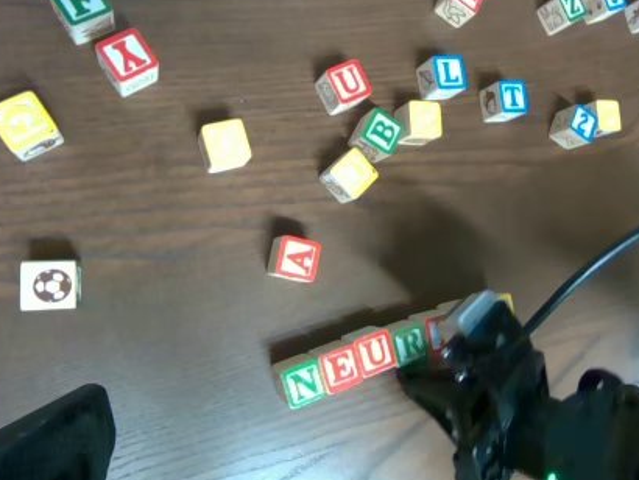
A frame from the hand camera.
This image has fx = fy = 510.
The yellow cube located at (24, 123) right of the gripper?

Nope.

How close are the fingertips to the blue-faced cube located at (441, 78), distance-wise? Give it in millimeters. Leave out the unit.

388

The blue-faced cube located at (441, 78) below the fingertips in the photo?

Nope.

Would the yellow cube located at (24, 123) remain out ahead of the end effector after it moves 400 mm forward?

Nope.

